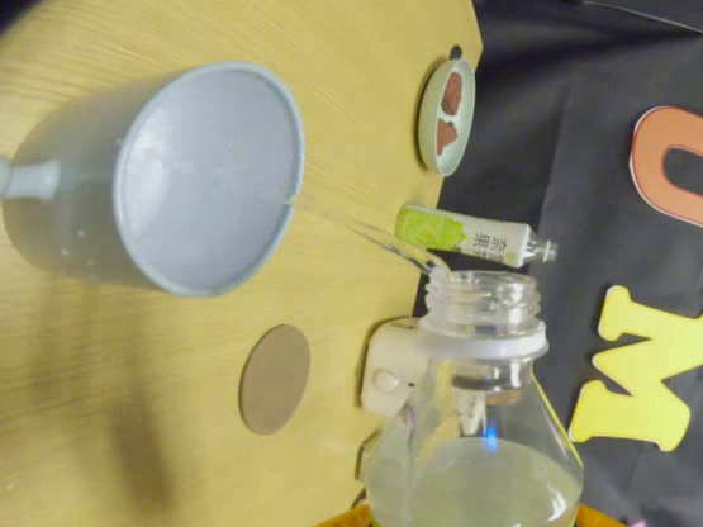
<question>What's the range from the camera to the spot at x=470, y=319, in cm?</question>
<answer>roughly 9.2 cm</answer>
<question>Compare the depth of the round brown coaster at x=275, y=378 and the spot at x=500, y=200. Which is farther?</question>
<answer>the spot at x=500, y=200</answer>
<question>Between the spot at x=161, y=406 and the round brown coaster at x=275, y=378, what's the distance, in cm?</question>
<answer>roughly 15.9 cm</answer>
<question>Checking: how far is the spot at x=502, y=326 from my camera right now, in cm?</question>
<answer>roughly 8.9 cm</answer>
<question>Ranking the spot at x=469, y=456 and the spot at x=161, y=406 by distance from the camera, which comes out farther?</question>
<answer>the spot at x=161, y=406</answer>
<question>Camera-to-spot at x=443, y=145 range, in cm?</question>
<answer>roughly 66.4 cm</answer>
